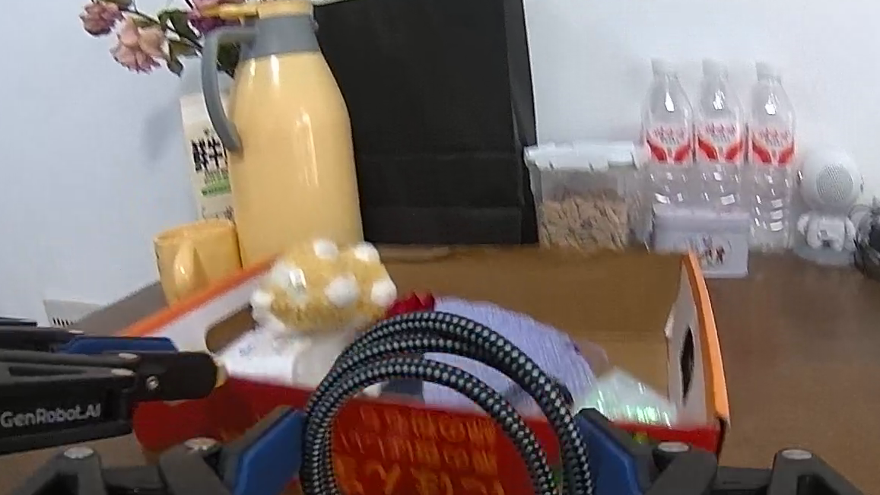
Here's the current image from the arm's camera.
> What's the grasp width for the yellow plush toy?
~5.8cm
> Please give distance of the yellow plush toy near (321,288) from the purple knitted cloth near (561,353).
~14.7cm
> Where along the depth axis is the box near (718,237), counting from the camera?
~53.0cm
